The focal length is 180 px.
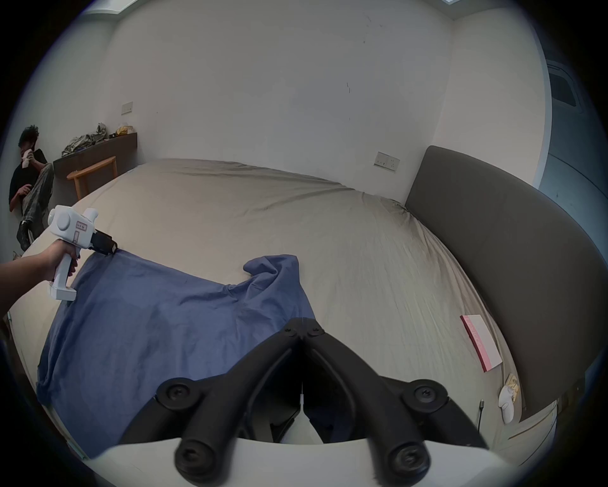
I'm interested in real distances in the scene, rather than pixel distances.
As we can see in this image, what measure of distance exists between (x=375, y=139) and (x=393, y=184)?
34.7cm

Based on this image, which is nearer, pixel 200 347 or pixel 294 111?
pixel 200 347

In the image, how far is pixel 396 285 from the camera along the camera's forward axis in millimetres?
469

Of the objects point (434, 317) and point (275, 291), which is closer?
point (275, 291)

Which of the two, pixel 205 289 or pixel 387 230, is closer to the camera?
pixel 205 289

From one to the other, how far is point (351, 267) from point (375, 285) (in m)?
0.09

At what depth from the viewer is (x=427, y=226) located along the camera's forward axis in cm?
91.9

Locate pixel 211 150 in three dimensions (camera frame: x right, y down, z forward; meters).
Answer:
(-0.651, -0.651, 1.043)

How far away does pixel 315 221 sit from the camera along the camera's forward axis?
2.170ft

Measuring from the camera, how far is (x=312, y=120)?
37.22 inches

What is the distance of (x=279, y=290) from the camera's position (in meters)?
0.34

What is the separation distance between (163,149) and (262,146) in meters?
0.83

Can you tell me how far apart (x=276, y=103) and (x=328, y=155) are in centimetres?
47.6

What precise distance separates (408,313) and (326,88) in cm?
120.5

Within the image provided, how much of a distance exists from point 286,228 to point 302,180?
0.57m

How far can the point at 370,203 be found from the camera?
1.01 meters

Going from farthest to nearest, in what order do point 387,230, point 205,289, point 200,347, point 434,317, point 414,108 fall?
1. point 414,108
2. point 387,230
3. point 434,317
4. point 205,289
5. point 200,347

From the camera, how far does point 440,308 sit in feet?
1.38

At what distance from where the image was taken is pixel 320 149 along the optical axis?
41.56 inches

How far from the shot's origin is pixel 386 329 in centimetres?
34.4

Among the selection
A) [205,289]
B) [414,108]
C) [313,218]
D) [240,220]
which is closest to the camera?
[205,289]

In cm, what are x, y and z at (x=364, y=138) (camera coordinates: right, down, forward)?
(39.0, -68.3, 99.3)

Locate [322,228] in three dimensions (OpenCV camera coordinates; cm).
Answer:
(6.4, -5.6, 63.2)
